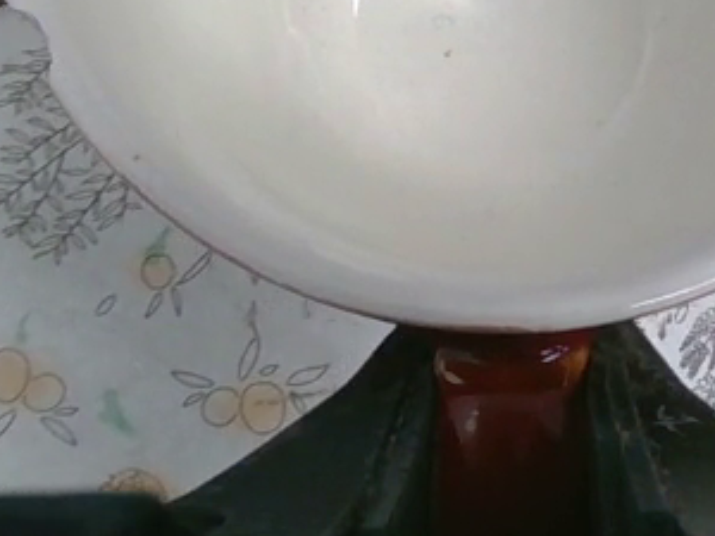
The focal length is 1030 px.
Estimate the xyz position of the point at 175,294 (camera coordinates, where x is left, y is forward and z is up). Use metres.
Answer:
(0.043, 0.263, -0.006)

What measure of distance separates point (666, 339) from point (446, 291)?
17.1 centimetres

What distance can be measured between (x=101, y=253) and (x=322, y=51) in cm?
13.5

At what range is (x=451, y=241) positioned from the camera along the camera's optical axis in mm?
120

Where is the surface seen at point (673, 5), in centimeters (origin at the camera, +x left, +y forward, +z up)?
(-4.4, 13.5, 3.6)

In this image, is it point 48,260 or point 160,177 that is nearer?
point 160,177

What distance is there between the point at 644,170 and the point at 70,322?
0.176 m

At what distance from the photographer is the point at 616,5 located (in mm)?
139

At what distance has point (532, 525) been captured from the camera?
11.2cm

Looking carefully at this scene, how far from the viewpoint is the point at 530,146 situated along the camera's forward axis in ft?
0.450

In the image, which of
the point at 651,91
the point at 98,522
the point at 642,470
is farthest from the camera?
the point at 651,91

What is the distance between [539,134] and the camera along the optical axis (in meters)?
0.138

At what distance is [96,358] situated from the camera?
0.265 m

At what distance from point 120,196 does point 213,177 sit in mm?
155

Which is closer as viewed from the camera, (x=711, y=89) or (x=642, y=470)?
(x=642, y=470)

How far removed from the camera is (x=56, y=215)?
0.864ft

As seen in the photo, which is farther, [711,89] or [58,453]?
[58,453]

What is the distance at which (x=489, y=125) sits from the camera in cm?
14.0

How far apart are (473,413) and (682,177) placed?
0.038m

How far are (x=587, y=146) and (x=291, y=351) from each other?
0.463ft

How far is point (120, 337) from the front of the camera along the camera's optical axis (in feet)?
0.867

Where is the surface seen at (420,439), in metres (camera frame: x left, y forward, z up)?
(-0.006, 0.094, -0.015)

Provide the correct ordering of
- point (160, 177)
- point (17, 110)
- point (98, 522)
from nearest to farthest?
point (98, 522) < point (160, 177) < point (17, 110)
